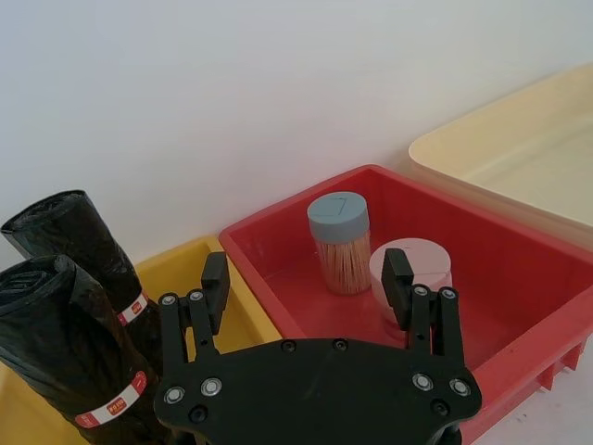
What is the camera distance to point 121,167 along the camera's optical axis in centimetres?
28.4

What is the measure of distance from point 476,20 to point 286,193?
29.4 cm

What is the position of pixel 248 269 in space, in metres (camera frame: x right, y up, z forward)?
(-0.037, -0.036, 0.288)

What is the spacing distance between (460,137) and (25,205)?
44.8 centimetres

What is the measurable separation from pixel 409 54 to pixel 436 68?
1.85 inches

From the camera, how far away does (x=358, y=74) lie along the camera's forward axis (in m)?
0.363

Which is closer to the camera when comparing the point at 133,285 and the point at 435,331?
the point at 435,331

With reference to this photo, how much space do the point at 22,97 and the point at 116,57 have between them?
66mm

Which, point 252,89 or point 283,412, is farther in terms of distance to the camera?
point 252,89

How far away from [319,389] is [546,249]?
212mm

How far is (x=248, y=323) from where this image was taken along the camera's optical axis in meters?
0.249

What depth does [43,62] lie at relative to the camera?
0.238 meters

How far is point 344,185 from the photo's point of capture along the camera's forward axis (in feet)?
1.262

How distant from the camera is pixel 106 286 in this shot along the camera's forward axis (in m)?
0.240

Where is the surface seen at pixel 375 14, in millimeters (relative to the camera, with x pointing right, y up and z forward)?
(77, 201, 348)

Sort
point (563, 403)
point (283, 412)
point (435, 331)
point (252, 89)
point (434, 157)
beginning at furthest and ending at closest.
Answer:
point (434, 157)
point (252, 89)
point (563, 403)
point (435, 331)
point (283, 412)

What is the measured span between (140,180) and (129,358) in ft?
0.516

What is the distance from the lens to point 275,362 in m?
0.113

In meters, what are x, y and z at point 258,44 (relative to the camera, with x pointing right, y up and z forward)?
(-0.031, 0.151, 0.306)

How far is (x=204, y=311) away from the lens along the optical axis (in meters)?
0.147

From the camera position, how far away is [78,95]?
25.3 cm

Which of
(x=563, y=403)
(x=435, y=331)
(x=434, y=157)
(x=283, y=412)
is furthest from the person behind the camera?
(x=434, y=157)

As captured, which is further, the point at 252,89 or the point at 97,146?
the point at 252,89
